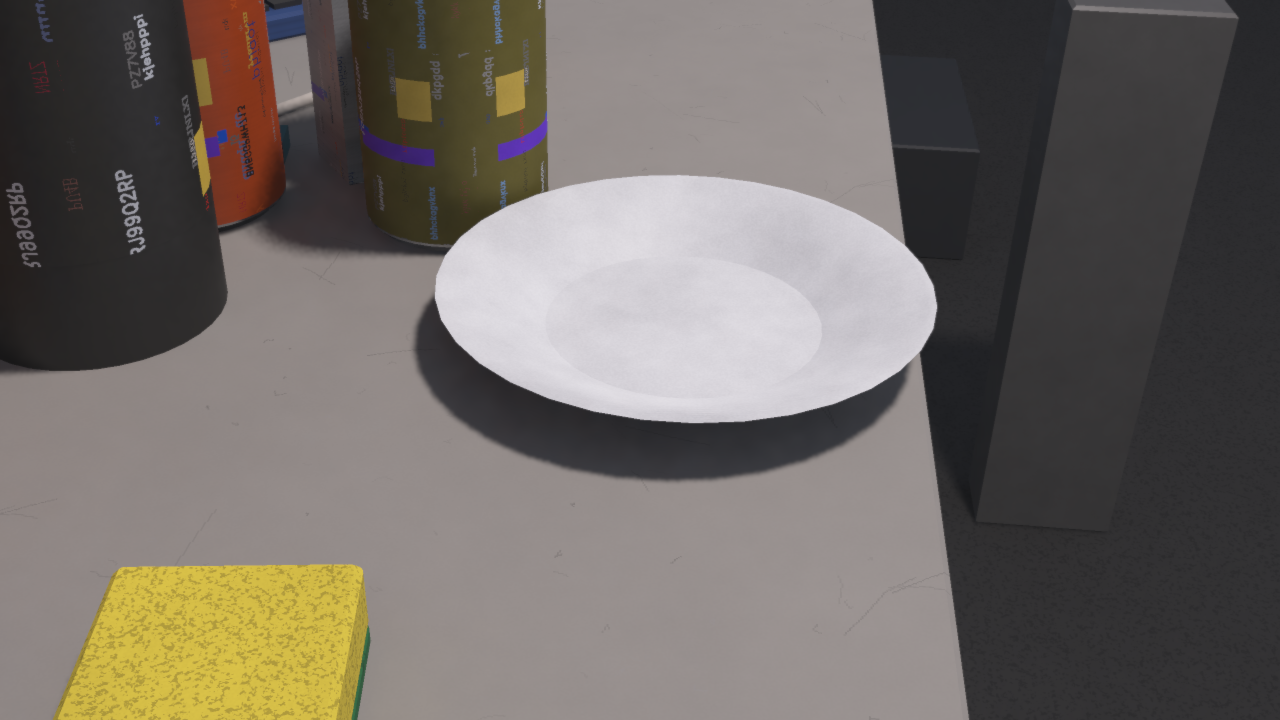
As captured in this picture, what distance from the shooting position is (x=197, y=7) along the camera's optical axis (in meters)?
0.513

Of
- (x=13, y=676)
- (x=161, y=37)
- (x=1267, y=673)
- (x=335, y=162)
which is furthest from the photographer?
(x=1267, y=673)

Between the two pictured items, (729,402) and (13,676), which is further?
(729,402)

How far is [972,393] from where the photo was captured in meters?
2.187

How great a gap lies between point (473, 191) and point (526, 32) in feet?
0.207

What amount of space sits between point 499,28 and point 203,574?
241 mm

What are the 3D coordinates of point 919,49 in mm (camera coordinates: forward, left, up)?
(3489, -691, 768)

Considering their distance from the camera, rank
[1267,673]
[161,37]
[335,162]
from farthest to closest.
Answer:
[1267,673], [335,162], [161,37]

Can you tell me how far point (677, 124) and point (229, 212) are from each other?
0.217 metres

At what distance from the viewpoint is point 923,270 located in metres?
0.506

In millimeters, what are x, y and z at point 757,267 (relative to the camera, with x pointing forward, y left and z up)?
(539, -45, 35)

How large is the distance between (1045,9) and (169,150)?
364.1cm

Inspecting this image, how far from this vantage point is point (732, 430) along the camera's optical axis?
1.493 feet

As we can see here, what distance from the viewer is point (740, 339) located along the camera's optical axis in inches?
19.48

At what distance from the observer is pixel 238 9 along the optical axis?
527mm

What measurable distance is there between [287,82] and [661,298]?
0.283m

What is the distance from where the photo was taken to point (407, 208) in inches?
21.38

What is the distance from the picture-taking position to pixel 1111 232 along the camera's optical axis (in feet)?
5.473

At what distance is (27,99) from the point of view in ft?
1.394

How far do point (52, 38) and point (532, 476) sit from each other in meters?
0.193

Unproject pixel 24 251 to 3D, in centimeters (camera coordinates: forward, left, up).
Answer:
(45.1, 19.7, 3.5)

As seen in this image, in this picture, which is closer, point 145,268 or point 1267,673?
point 145,268

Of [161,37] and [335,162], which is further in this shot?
[335,162]
